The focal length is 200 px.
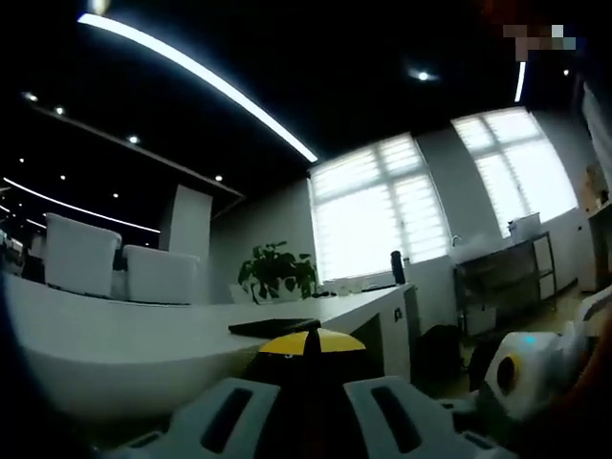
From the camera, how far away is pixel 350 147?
120.28 inches

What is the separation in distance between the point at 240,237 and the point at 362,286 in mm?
3356

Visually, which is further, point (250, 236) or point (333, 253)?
point (250, 236)

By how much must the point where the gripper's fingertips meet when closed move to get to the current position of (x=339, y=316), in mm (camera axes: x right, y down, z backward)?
(29, 32, -60)

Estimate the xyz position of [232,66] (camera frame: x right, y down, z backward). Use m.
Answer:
(-0.897, -1.847, -1.559)

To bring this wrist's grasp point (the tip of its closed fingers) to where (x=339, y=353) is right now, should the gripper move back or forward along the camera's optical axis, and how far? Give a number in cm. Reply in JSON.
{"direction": "back", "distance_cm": 4.6}

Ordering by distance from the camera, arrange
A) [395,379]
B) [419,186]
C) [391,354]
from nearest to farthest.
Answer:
[395,379], [391,354], [419,186]

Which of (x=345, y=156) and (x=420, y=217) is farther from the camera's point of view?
(x=345, y=156)

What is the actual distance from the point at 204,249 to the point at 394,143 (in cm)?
350.6

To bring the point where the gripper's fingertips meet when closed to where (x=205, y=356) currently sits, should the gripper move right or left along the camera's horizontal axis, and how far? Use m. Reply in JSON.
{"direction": "left", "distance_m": 0.044}

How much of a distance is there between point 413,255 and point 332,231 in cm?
119.3

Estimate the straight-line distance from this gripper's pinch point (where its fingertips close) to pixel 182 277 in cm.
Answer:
92.7

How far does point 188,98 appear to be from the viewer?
69.65 inches

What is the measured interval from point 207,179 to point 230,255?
5.549 ft

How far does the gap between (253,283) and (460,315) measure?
79.01 inches

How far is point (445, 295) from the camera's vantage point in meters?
1.815

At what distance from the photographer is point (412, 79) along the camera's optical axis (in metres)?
1.870

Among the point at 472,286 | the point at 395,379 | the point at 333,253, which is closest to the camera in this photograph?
the point at 395,379

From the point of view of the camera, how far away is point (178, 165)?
8.054 ft

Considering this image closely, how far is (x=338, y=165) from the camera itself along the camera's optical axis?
3.105 m

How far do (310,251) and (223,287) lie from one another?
88.73 inches

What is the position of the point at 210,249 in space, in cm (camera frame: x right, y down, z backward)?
(-247.8, 43.2, -445.7)

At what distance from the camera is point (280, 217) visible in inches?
136.04

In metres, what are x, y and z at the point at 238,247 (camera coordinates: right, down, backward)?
(-1.496, 0.320, -3.874)

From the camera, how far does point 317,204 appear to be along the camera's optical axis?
10.298 ft

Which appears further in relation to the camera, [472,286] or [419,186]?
[419,186]

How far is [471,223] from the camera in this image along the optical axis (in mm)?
1810
